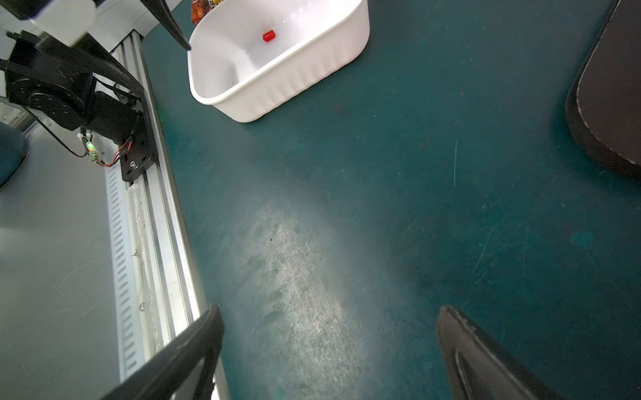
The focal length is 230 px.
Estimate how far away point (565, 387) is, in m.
0.158
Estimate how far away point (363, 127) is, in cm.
27.2
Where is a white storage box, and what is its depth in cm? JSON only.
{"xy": [239, 56], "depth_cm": 36.0}
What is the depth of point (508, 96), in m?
0.229
